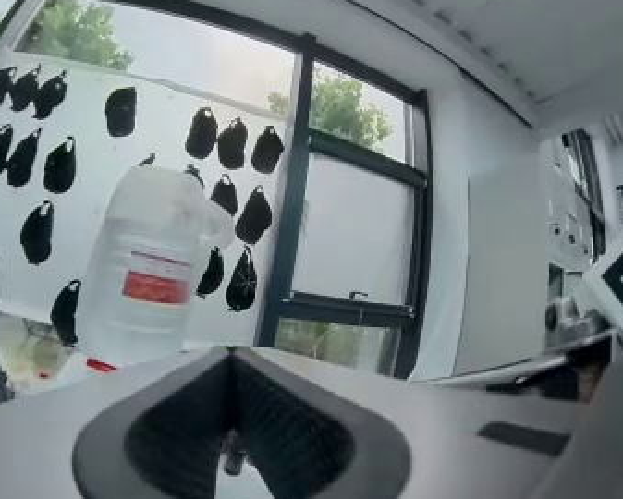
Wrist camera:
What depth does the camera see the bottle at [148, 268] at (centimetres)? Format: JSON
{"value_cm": 50.5}
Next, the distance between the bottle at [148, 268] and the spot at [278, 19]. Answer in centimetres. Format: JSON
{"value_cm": 152.5}
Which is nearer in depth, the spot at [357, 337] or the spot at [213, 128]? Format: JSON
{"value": "spot at [213, 128]"}
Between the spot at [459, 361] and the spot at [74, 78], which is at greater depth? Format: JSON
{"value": "spot at [459, 361]"}
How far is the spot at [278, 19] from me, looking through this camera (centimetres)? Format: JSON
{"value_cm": 125.0}
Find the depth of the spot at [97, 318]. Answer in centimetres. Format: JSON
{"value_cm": 46.5}
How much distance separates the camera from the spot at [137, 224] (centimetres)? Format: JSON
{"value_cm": 49.4}
